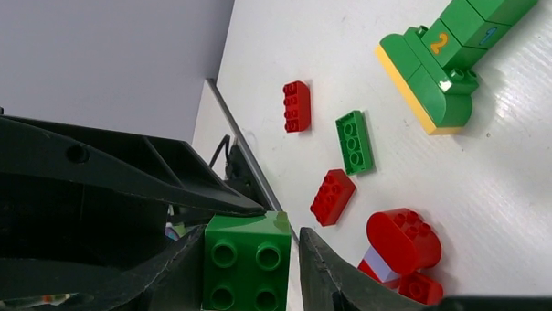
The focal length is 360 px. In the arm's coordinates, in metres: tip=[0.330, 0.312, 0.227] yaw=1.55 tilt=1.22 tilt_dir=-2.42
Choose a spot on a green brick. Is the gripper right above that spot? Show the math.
Green brick: at (246, 249)
Going straight down, the gripper lands at: (526, 197)
Error right in the picture ≈ 0.015 m (as if seen from straight overhead; perspective puts the point's pixel left of the landing spot)
Error up in the picture ≈ -0.002 m
Picture right, in the arm's axes = (cos(yaw), sin(yaw)) = (cos(1.55), sin(1.55)) = (0.021, 1.000)
Picture up, in the arm's axes = (-sin(yaw), cos(yaw)) = (-1.000, 0.021)
Move = error right * picture right + error up * picture up = 0.015 * (0.021, 1.000) + (-0.002) * (-1.000, 0.021) = (0.002, 0.015) m
Target = tip + move = (0.330, 0.312) + (0.002, 0.015) = (0.332, 0.327) m
Length of the move = sqrt(0.002^2 + 0.015^2) = 0.015 m
Lined up (within 0.02 m)? 0.015 < 0.02, so yes
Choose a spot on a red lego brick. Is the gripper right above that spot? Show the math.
Red lego brick: at (337, 188)
Going straight down, the gripper lands at: (526, 197)
Error right in the picture ≈ -0.181 m
Error up in the picture ≈ -0.012 m (as if seen from straight overhead; perspective puts the point's pixel above the landing spot)
Picture right, in the arm's axes = (cos(yaw), sin(yaw)) = (cos(1.55), sin(1.55)) = (0.021, 1.000)
Picture up, in the arm's axes = (-sin(yaw), cos(yaw)) = (-1.000, 0.021)
Move = error right * picture right + error up * picture up = -0.181 * (0.021, 1.000) + (-0.012) * (-1.000, 0.021) = (0.008, -0.181) m
Target = tip + move = (0.330, 0.312) + (0.008, -0.181) = (0.338, 0.131) m
Length of the move = sqrt(0.008^2 + (-0.181)^2) = 0.181 m
Lined up (within 0.02 m)? 0.181 >= 0.02, so no
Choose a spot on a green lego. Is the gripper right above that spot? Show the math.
Green lego: at (472, 29)
Going straight down, the gripper lands at: (526, 197)
Error right in the picture ≈ -0.022 m
Error up in the picture ≈ 0.112 m
Picture right, in the arm's axes = (cos(yaw), sin(yaw)) = (cos(1.55), sin(1.55)) = (0.021, 1.000)
Picture up, in the arm's axes = (-sin(yaw), cos(yaw)) = (-1.000, 0.021)
Move = error right * picture right + error up * picture up = -0.022 * (0.021, 1.000) + 0.112 * (-1.000, 0.021) = (-0.112, -0.020) m
Target = tip + move = (0.330, 0.312) + (-0.112, -0.020) = (0.218, 0.292) m
Length of the move = sqrt((-0.112)^2 + (-0.020)^2) = 0.114 m
Lined up (within 0.02 m)? 0.114 >= 0.02, so no
